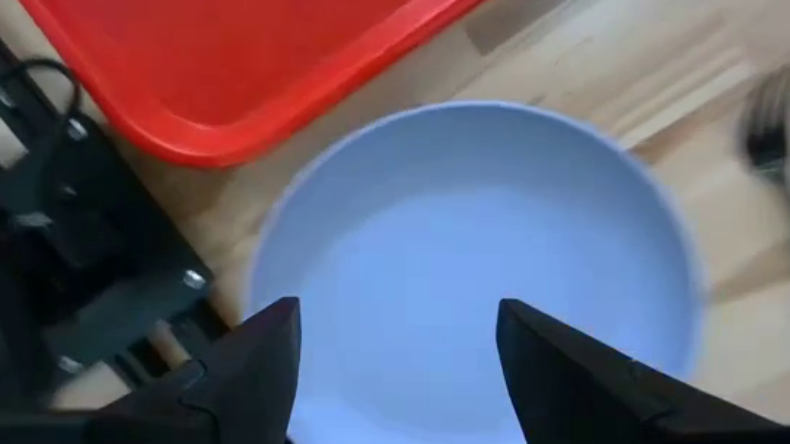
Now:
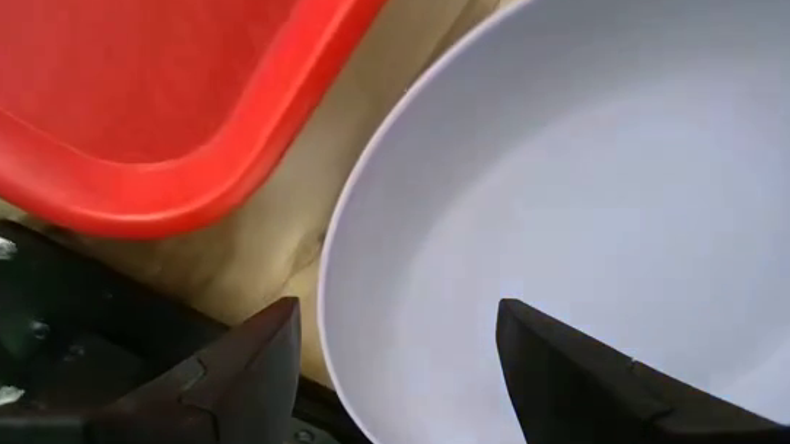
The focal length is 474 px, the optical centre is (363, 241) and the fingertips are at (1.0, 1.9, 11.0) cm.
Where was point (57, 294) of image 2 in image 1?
[94, 176]
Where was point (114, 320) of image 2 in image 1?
[120, 209]
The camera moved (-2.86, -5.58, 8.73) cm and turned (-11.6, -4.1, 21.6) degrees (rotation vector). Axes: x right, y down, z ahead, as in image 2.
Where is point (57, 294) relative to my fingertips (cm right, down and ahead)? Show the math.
In image 1: (94, 176)
Lens distortion: small
Without the rotation = (94, 176) rotated by (11.6, 4.1, -21.6) degrees = (108, 180)
Disparity in y = 180 - 294 = -114 px
Pixels from centre = 180 - 241 = -61 px
Depth = (focal length * move down - pixels from centre * move ahead) / disparity = (474 * (-5.58) - (-61) * 8.73) / (-114) = (-2644.92 - (-532.53)) / (-114) = -2112.39 / (-114) = 18.5 cm
Right of the camera ≈ -12.1 cm
Down from the camera ≈ 2.1 cm
Offset = (right, down, depth) - fingertips = (-12.1, 2.1, 18.5) - (1.0, 1.9, 11.0) = (-13.1, 0.2, 7.5) cm
If I closed now, would that point be between the fingertips? no
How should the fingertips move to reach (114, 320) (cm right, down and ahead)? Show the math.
In image 1: (120, 209)
Lens distortion: small
Without the rotation = (120, 209) rotated by (11.6, 4.1, -21.6) degrees = (145, 200)
Disparity in y = 200 - 320 = -120 px
Pixels from centre = 200 - 241 = -41 px
Depth = (focal length * move down - pixels from centre * move ahead) / disparity = (474 * (-5.58) - (-41) * 8.73) / (-120) = (-2644.92 - (-357.93)) / (-120) = -2286.99 / (-120) = 19.1 cm
Right of the camera = (x - centre x) * depth / focal length = (114 - 363) * 19.1 / 474 = -10.0 cm
Down from the camera = (y - centre y) * depth / focal length = (320 - 241) * 19.1 / 474 = 3.2 cm
Offset = (right, down, depth) - fingertips = (-10.0, 3.2, 19.1) - (1.0, 1.9, 11.0) = (-11.0, 1.3, 8.1) cm
If I closed now, would that point be between the fingertips? no
